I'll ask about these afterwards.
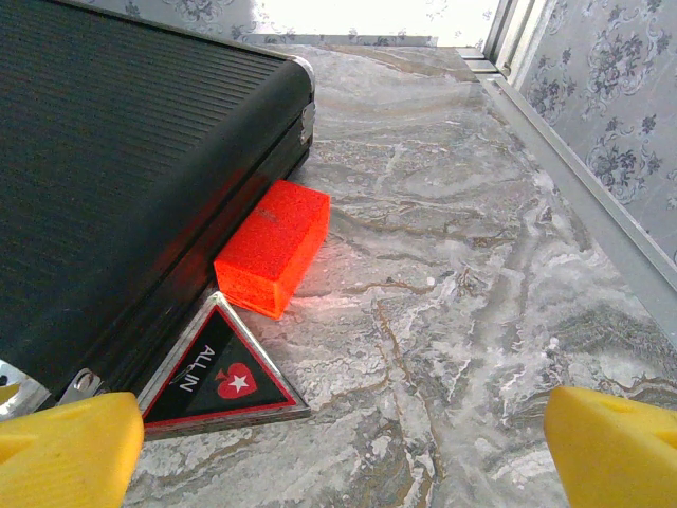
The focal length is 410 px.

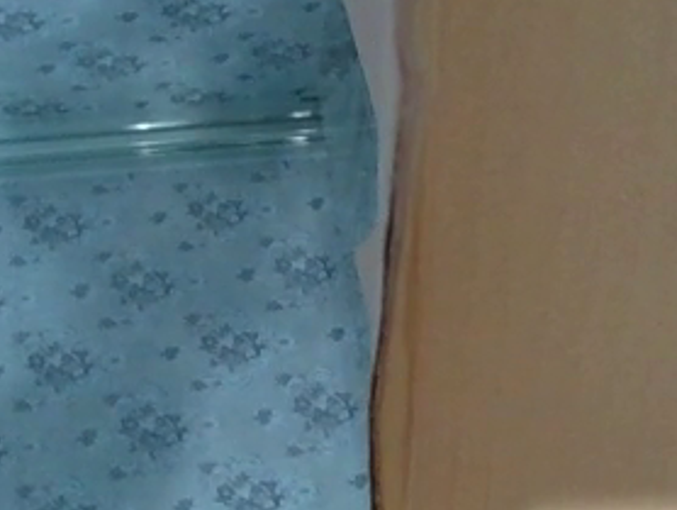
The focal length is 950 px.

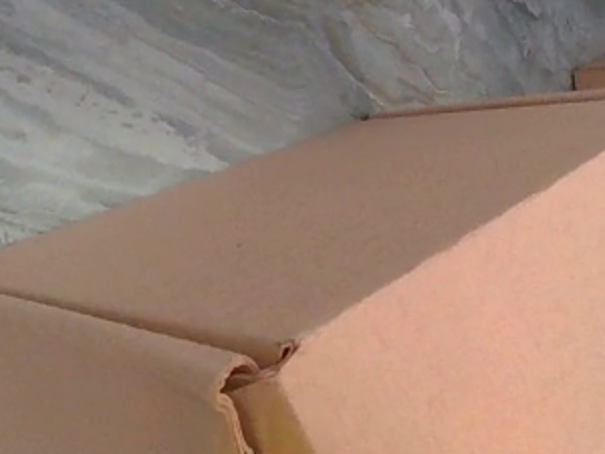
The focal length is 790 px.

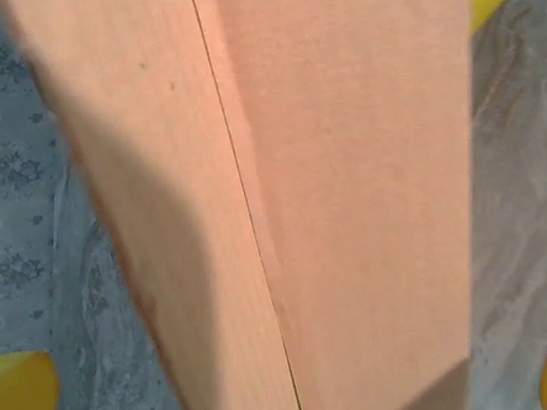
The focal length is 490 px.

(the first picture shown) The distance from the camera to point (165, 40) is 22 centimetres.
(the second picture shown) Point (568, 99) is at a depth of 10 centimetres.
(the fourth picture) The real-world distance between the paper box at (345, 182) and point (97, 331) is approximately 45 centimetres.
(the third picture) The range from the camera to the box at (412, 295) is 11 centimetres.
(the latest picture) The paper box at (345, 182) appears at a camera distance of 8 centimetres.
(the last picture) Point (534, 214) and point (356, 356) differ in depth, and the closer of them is point (356, 356).
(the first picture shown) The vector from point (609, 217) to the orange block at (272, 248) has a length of 23 centimetres.
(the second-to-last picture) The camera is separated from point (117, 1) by 19 centimetres.
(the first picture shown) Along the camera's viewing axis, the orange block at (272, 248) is 18 centimetres out.
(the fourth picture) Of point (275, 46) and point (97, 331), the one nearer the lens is point (275, 46).
